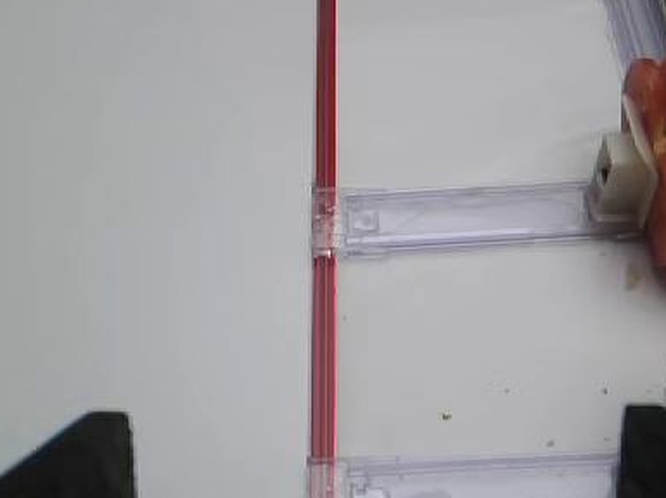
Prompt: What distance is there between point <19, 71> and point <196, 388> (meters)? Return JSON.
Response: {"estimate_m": 0.238}

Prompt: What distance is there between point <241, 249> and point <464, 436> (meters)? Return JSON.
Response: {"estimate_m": 0.141}

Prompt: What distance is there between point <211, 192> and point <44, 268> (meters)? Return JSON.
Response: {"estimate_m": 0.088}

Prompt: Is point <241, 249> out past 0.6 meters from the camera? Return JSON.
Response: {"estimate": false}

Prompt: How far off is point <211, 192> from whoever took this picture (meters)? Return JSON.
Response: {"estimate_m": 0.432}

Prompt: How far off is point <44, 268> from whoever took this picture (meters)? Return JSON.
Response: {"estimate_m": 0.415}

